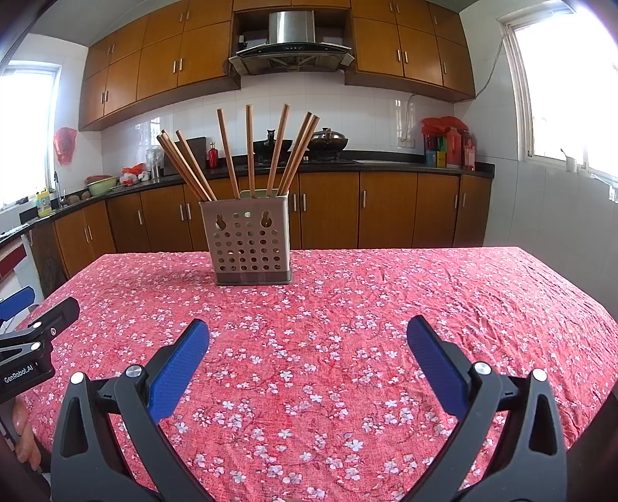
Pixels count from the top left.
- point column 233, row 202 camera distance: 33 centimeters
- point column 150, row 332 or point column 368, row 364 in front: Point column 368, row 364
- point column 315, row 46 camera depth: 118 centimeters
